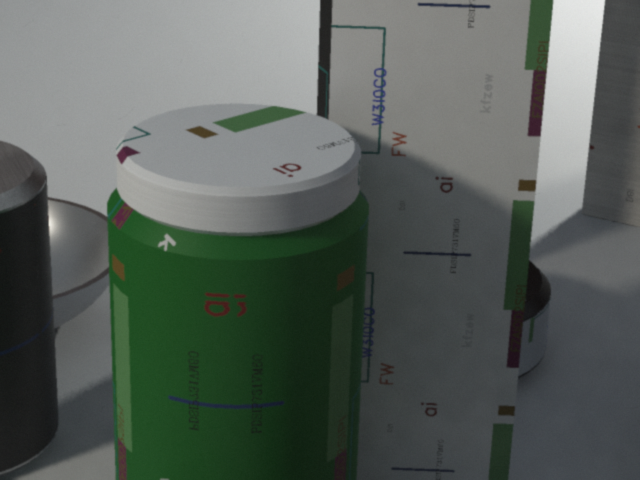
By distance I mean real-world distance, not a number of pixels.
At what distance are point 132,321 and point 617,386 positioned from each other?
0.833ft

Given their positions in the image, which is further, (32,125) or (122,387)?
(32,125)

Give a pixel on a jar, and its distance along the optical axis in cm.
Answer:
(237, 296), 43.5 cm

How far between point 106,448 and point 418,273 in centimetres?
14.6

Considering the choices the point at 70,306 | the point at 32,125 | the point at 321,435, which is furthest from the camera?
the point at 32,125

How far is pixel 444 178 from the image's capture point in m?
0.500

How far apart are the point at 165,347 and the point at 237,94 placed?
1.687 feet

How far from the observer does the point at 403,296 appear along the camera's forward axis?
519mm

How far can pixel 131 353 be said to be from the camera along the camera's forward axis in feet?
1.505

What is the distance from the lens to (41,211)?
534 mm

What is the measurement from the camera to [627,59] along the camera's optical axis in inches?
29.48

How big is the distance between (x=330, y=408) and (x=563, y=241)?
0.322 m

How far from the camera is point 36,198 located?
529 mm

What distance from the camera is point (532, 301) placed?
0.623 meters

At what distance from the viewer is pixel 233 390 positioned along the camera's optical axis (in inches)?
17.62

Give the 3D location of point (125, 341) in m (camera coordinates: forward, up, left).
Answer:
(0.460, -0.031, 0.058)

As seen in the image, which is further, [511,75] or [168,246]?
[511,75]

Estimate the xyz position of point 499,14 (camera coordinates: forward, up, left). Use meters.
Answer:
(0.477, 0.070, -0.056)
